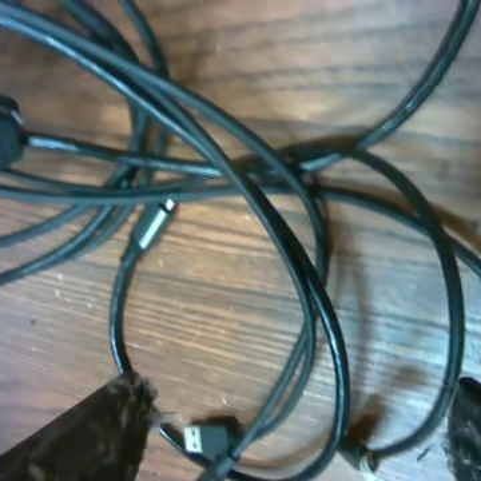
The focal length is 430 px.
How far the fingers are from the small plug at (197, 438)? It measures 13.9 cm.
